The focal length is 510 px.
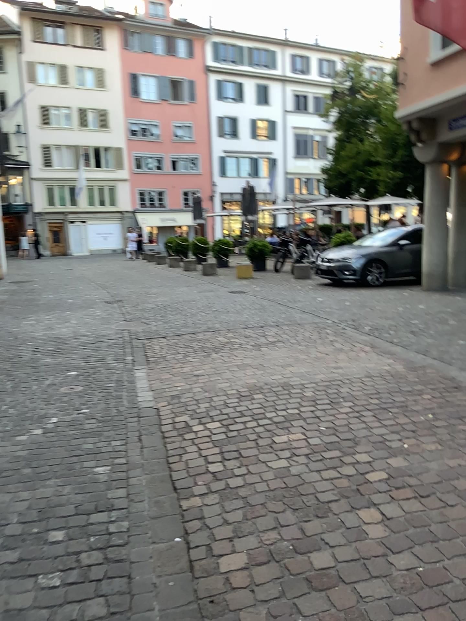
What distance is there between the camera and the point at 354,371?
4676 mm

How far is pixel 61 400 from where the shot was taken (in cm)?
435

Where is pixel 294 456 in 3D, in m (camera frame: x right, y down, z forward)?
(0.36, 0.89, 3.01)

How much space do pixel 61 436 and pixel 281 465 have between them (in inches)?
62.7

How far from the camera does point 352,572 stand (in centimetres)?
197

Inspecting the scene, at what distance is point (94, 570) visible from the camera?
6.93 feet

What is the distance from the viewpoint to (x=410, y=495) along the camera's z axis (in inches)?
97.4

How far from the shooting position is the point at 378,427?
10.9ft

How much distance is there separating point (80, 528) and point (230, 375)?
2.50 m

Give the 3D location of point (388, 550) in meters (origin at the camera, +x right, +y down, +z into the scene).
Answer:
(0.63, 0.99, 2.07)

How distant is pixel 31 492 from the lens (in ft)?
9.05

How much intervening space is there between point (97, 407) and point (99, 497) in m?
1.52

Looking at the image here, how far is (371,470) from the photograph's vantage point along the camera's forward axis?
2.74 meters

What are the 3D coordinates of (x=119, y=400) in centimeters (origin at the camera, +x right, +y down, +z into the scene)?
(-95, 81, 433)

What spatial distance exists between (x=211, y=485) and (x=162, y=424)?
1.06m

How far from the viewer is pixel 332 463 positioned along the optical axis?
287 centimetres

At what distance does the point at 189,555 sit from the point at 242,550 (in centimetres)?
23
